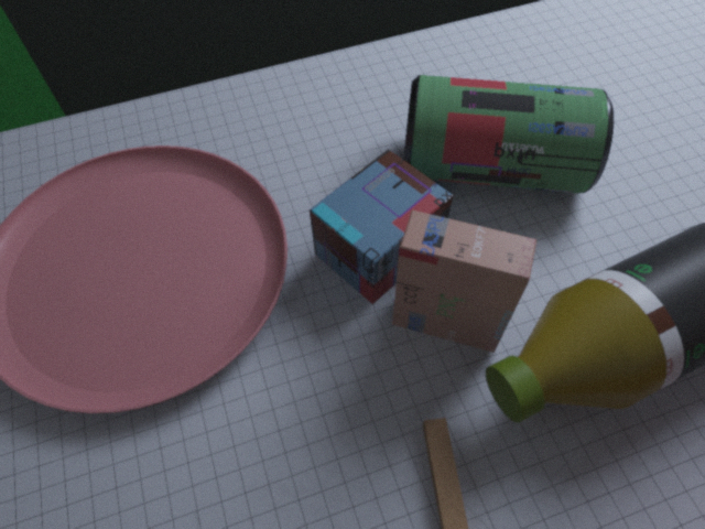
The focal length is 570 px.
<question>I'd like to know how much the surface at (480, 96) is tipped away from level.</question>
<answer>5 degrees</answer>
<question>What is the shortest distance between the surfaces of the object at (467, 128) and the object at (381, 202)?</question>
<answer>1.0cm</answer>
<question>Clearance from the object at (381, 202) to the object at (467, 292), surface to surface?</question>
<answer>0.7cm</answer>
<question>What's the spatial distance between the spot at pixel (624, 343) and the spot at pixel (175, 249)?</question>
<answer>26.2cm</answer>
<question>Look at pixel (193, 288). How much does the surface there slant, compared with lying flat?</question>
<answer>0 degrees</answer>
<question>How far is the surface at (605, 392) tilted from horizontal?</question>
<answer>70 degrees</answer>
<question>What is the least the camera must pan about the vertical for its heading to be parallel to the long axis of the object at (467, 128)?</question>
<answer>81 degrees</answer>
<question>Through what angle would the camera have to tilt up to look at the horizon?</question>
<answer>58 degrees</answer>
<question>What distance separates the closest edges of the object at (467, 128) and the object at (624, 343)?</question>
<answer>5.4cm</answer>
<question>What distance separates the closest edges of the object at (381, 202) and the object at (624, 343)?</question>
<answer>7.7cm</answer>
